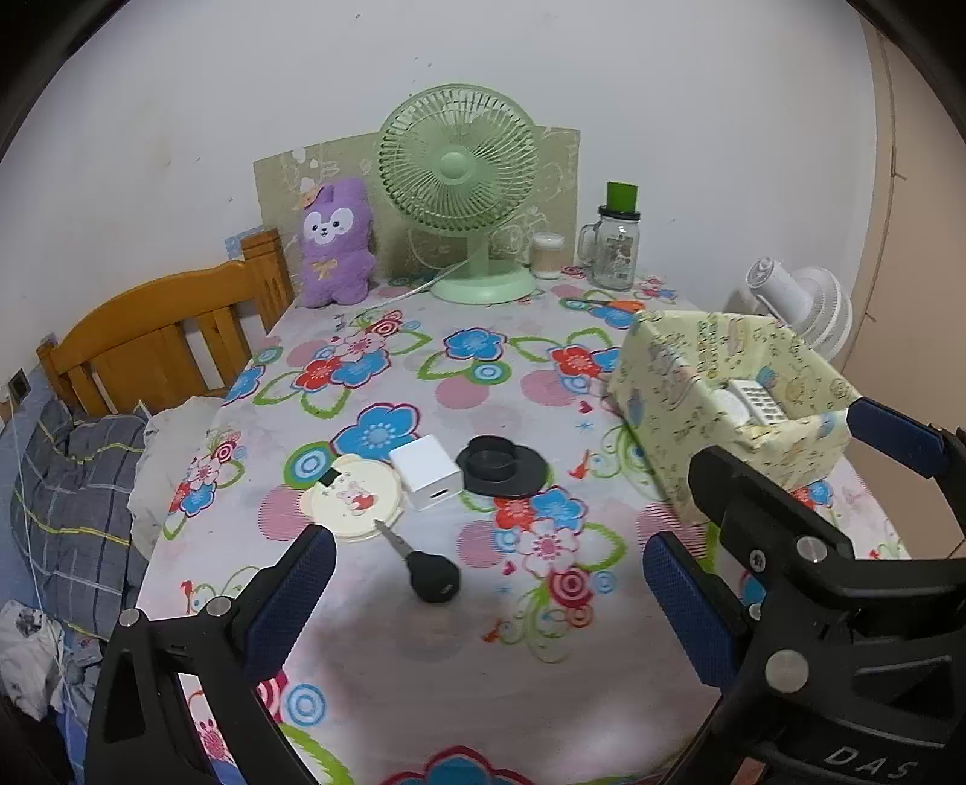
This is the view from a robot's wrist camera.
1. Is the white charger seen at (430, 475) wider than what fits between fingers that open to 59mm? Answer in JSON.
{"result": false}
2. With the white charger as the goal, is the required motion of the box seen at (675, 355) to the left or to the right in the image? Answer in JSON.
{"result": "left"}
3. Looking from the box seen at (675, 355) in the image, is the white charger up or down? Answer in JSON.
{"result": "down"}
